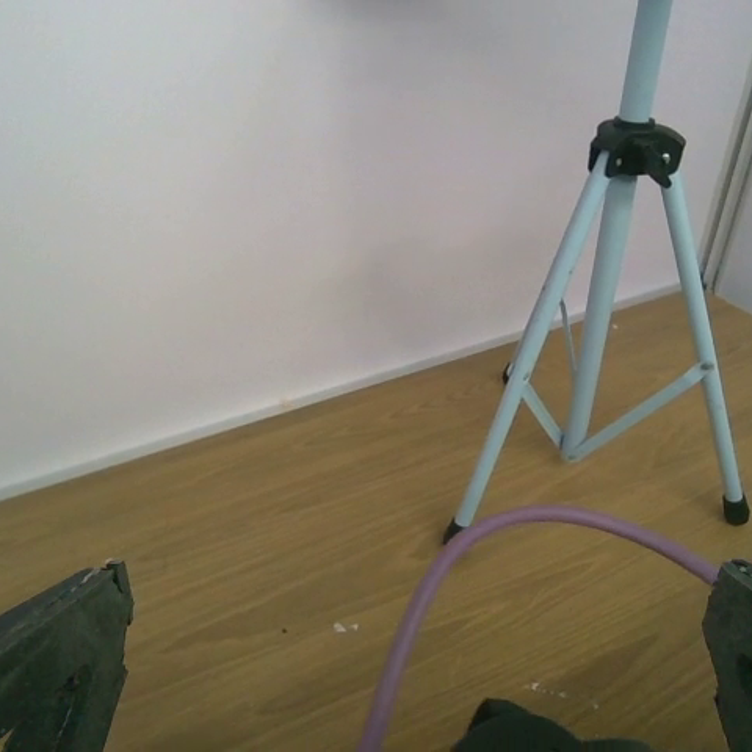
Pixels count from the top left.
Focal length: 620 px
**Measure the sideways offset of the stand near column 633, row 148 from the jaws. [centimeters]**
13.5 centimetres right.

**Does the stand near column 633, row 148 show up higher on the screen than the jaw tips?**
Yes.

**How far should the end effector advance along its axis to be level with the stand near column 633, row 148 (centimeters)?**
32.5 centimetres.

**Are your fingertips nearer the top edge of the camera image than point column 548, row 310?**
No.

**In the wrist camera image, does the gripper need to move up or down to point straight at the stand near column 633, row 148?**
Up.

